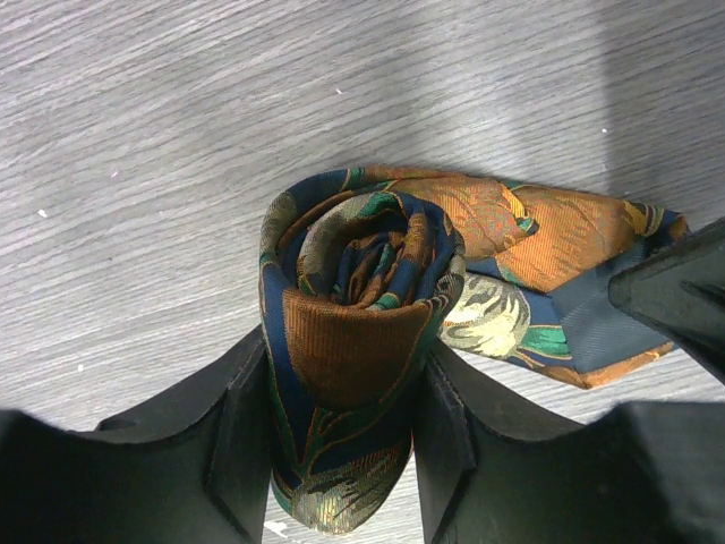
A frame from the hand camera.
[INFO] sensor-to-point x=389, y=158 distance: 18.3 cm
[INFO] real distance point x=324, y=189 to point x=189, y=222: 7.0 cm
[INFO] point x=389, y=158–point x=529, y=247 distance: 6.3 cm
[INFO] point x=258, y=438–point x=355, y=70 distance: 12.8 cm
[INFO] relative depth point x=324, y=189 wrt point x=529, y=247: -3.2 cm
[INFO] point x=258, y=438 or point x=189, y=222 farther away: Point x=189, y=222
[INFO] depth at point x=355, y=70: 17.2 cm
